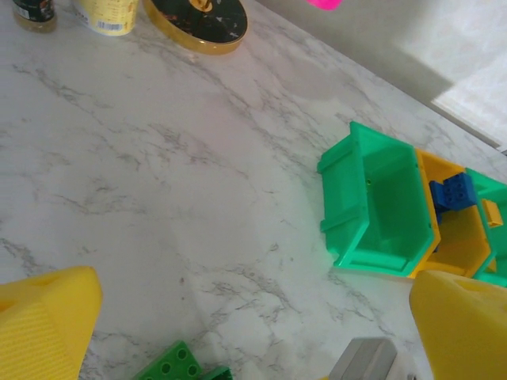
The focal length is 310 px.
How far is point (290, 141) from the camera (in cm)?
44.8
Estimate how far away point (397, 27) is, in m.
0.57
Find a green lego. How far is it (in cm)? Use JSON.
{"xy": [177, 364], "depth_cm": 25.7}
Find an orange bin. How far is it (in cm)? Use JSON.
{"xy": [463, 249], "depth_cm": 45.5}
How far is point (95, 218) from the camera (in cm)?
29.0
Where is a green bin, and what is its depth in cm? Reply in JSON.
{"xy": [375, 225], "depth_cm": 45.8}
